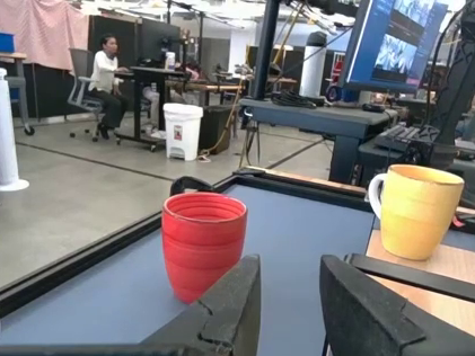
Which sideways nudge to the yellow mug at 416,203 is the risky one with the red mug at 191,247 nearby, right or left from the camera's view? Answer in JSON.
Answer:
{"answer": "left"}
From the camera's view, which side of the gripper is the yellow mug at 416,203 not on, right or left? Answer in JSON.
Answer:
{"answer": "left"}
